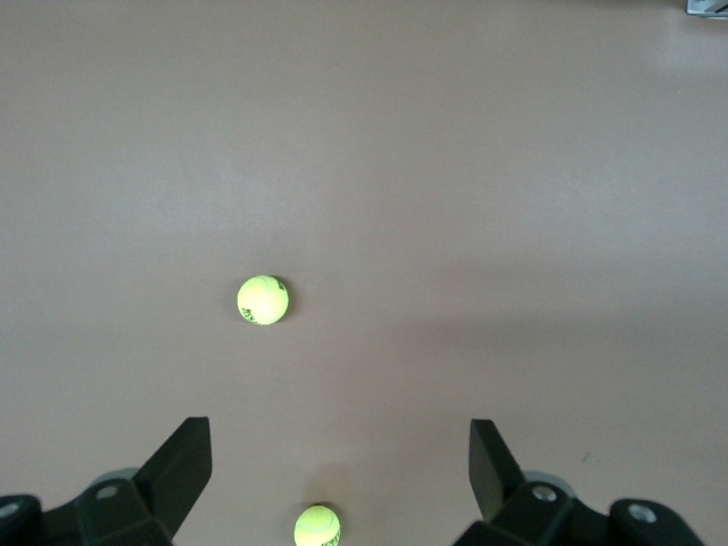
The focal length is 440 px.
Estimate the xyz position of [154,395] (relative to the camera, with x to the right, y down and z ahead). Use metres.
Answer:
(-0.322, 0.177, 0.661)

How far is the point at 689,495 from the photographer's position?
2.259ft

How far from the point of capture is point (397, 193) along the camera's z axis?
0.63 meters

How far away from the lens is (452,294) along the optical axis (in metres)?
0.65

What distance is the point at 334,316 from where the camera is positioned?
650 millimetres

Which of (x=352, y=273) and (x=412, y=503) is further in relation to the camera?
(x=412, y=503)

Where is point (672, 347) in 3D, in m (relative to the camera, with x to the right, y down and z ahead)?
(0.462, 0.105, 0.661)

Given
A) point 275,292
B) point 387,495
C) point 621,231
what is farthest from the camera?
point 387,495

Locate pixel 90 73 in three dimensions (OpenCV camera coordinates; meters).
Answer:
(-0.385, -0.285, 0.608)

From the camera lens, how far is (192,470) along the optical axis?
0.452 ft

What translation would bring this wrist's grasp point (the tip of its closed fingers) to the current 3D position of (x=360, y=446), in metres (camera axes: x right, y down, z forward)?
(-0.001, 0.196, 0.510)

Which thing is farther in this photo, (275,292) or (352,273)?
(352,273)

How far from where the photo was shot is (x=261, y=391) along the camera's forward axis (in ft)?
2.17

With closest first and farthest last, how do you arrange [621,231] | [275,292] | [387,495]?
[275,292]
[621,231]
[387,495]

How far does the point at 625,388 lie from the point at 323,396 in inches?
18.08

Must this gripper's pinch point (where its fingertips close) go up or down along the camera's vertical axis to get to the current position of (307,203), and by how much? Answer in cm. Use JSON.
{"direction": "up", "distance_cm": 16.9}

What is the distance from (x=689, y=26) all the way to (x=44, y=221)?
3.121 ft

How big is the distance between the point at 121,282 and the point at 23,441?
29.4 centimetres

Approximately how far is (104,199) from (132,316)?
6.83 inches

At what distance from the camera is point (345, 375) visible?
0.66 metres

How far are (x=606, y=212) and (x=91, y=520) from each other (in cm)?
69.3

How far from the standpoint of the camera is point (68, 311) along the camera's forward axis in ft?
2.12

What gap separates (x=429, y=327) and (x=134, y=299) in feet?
1.43

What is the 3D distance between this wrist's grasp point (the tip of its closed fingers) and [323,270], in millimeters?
487

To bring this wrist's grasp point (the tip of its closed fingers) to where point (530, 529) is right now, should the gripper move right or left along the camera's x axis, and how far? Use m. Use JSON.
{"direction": "right", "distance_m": 0.045}

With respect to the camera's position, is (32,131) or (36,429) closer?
(32,131)

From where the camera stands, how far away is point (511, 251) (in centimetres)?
64.2
